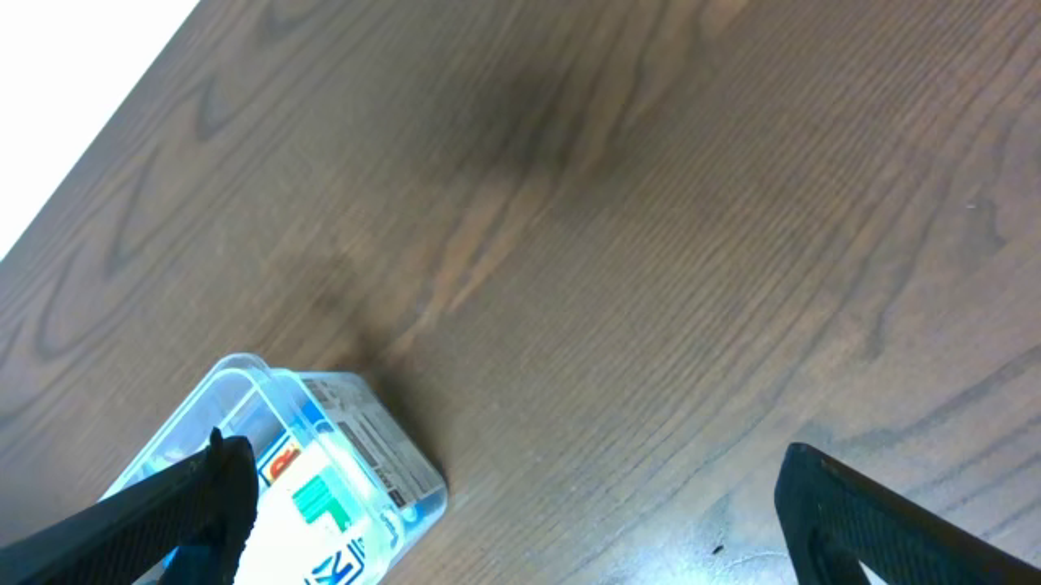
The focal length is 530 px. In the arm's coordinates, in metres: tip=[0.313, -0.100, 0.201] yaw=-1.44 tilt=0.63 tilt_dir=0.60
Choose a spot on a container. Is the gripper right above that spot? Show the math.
Container: at (378, 509)
Where the gripper would land: (635, 398)
Offset right in the picture ≈ -0.125 m
Offset up in the picture ≈ -0.056 m
Picture right, in the arm's axes = (cos(yaw), sin(yaw)) = (cos(-1.44), sin(-1.44)) = (0.130, -0.991)
Picture up, in the arm's axes = (-sin(yaw), cos(yaw)) = (0.991, 0.130)
Move = offset right × picture right + offset up × picture up = -0.125 × (0.130, -0.991) + (-0.056) × (0.991, 0.130) = (-0.072, 0.117) m
Goal = tip + move = (0.313, -0.100) + (-0.072, 0.117) = (0.241, 0.017) m
Length of the move = √((-0.072)² + 0.117²) = 0.137 m
Lined up (within 0.02 m)? 0.137 ≥ 0.02, so no
